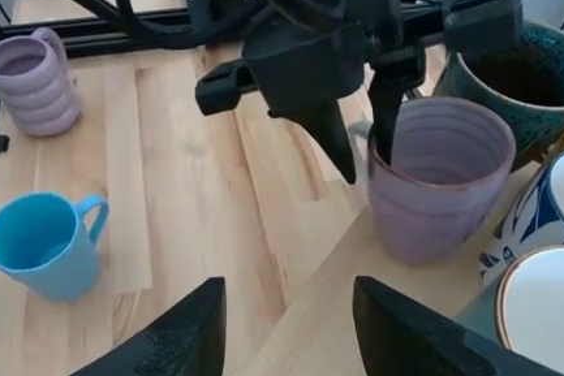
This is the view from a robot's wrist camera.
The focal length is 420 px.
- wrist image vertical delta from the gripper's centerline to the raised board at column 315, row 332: Down: 12.7 centimetres
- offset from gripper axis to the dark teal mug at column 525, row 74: Right: 20.9 centimetres; up: 4.7 centimetres
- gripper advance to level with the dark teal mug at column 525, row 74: 26.4 centimetres
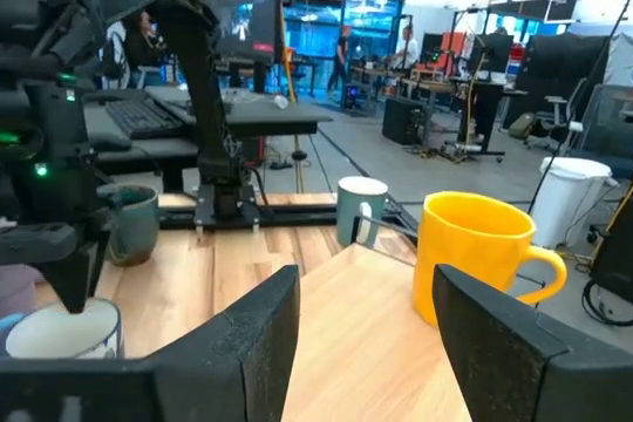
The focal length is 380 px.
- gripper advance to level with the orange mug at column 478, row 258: 15.7 centimetres
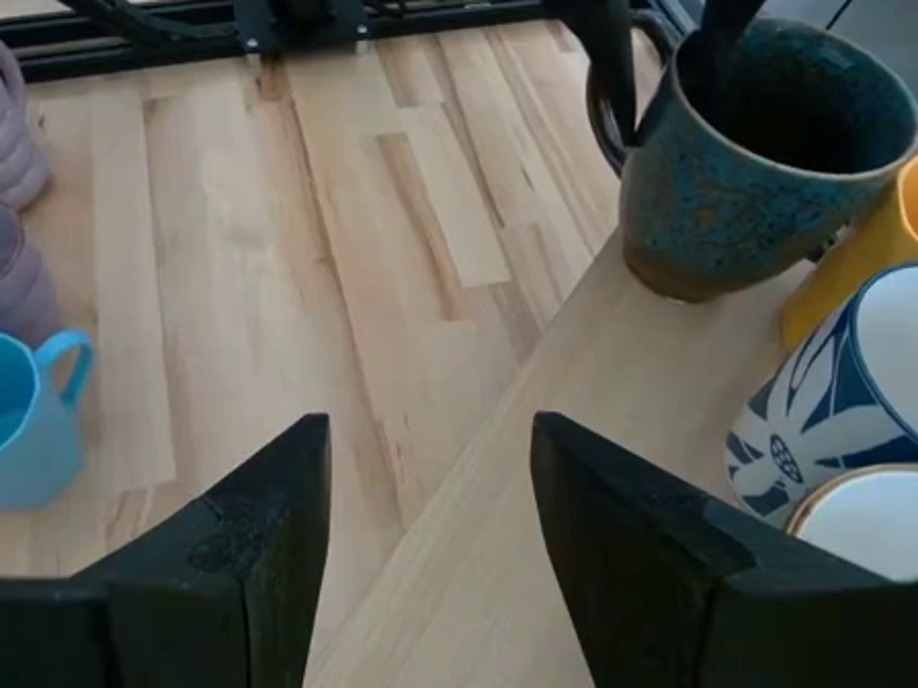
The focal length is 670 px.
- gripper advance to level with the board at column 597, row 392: 19.6 centimetres
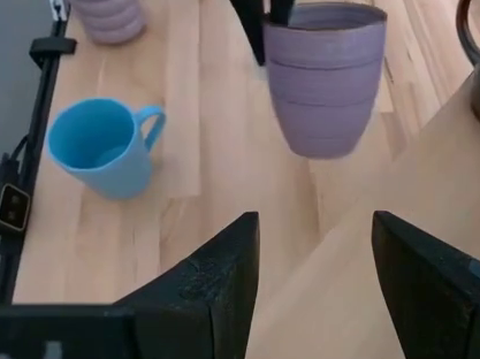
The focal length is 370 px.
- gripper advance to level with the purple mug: 15.0 centimetres
